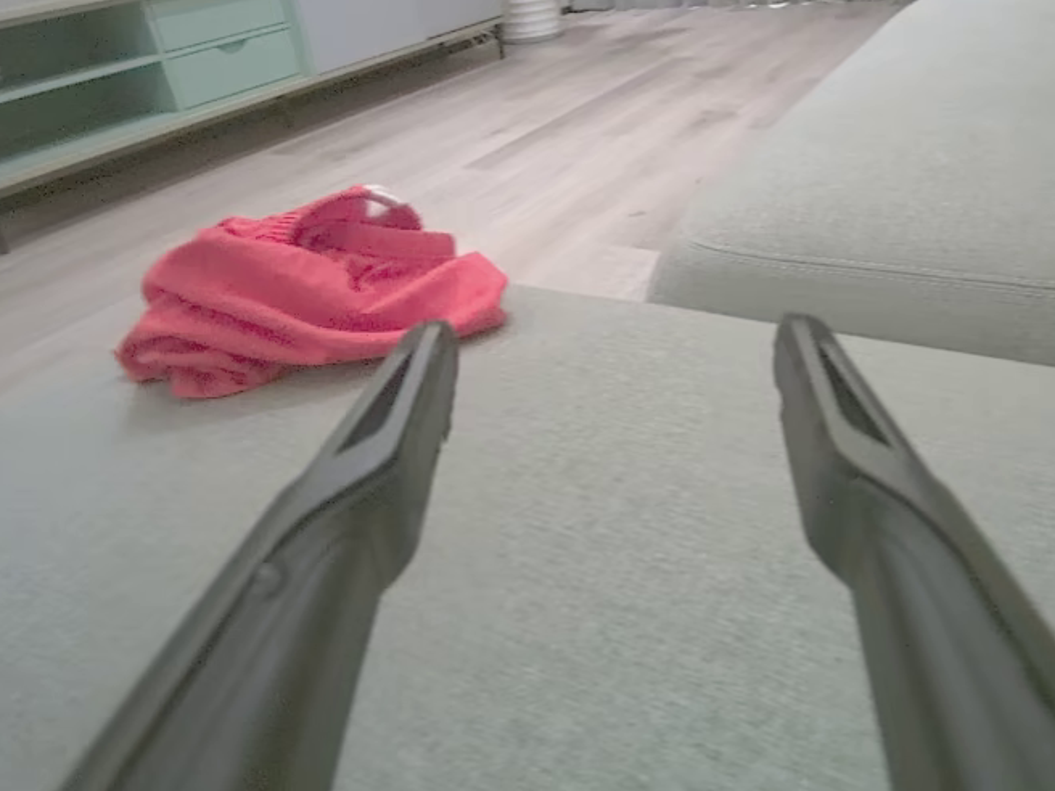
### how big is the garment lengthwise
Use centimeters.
approx. 16.8cm

